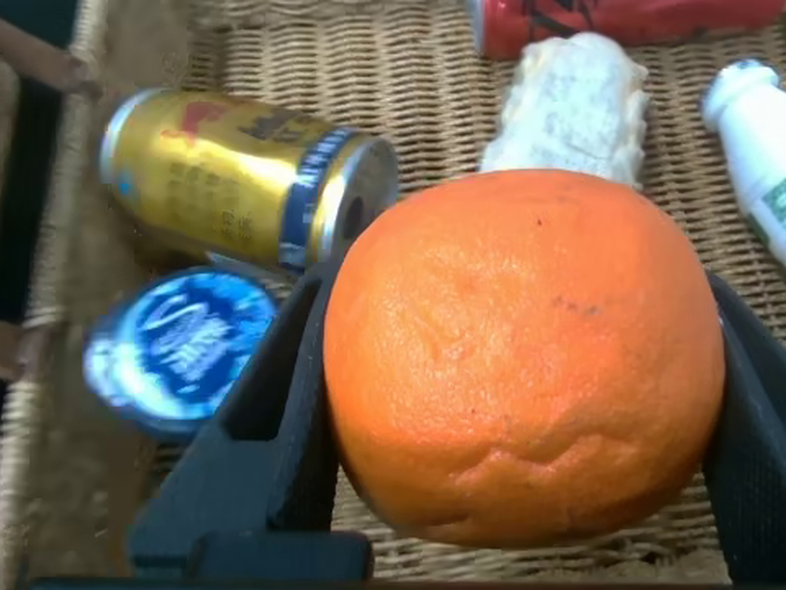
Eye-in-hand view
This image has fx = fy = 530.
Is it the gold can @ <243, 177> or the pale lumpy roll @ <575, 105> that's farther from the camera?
The pale lumpy roll, I'd say.
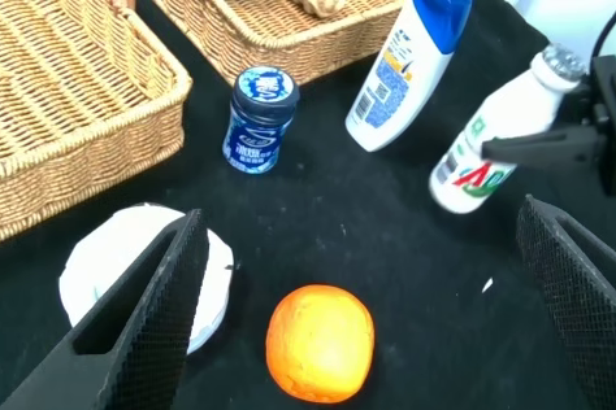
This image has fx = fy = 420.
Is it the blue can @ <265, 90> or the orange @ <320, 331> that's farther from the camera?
The blue can, I'd say.
